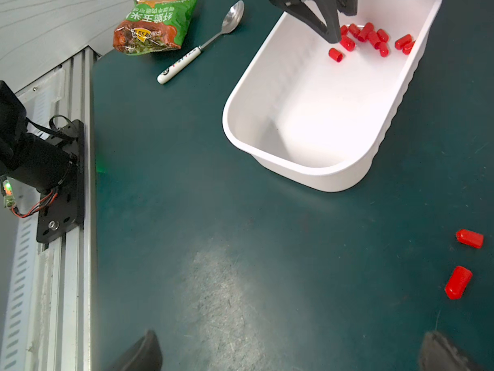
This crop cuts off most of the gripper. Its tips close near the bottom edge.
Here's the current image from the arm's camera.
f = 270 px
Compared with the jaws, the shallow white plastic tub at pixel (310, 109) is off to the right.
To bring the jaws onto the shallow white plastic tub vertically in the wrist view, the gripper should travel 3cm up.
The approach-axis offset between the TCP and the shallow white plastic tub is 30cm.
